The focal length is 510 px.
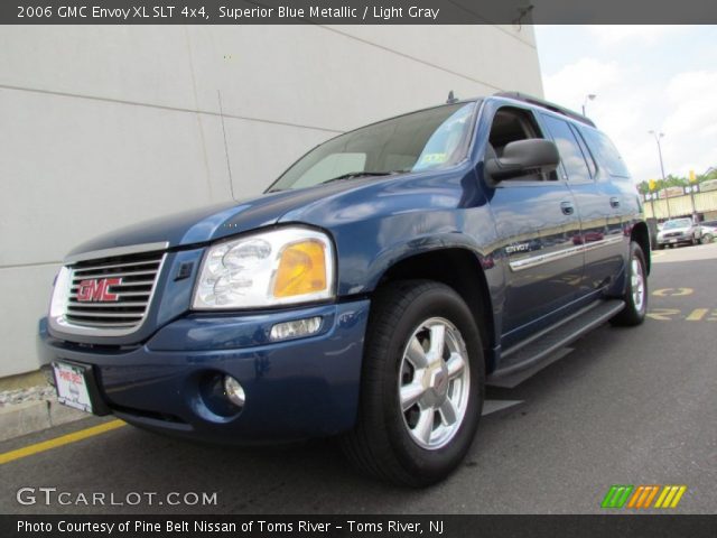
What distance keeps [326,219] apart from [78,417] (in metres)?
2.87

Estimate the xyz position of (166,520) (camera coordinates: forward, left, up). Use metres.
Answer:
(1.96, 0.75, -0.98)

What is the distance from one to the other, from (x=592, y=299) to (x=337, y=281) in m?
2.65

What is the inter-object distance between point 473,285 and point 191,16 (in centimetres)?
539

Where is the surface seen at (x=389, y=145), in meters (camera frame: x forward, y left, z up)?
(2.94, -0.18, 0.72)

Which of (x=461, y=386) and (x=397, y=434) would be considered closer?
(x=397, y=434)

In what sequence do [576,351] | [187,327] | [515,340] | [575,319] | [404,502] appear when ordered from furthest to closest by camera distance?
[576,351]
[575,319]
[515,340]
[404,502]
[187,327]

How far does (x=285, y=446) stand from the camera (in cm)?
175

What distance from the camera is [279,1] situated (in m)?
7.05

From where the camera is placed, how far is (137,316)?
1798mm

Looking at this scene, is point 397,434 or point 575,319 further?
point 575,319

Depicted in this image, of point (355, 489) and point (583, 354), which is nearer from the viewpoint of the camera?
point (355, 489)

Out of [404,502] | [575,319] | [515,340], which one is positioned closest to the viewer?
[404,502]

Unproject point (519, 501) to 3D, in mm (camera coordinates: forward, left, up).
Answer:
(1921, -610, -882)

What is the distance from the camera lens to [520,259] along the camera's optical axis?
2.57 m

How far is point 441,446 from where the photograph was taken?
2076 mm

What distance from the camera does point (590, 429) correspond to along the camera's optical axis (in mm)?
2506

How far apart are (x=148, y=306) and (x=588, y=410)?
2.31 metres

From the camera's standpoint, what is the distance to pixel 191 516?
6.51 ft

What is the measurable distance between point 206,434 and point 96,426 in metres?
2.04

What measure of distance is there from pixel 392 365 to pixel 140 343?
88 centimetres

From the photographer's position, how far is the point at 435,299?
2.05 meters

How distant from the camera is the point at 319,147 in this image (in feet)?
11.9
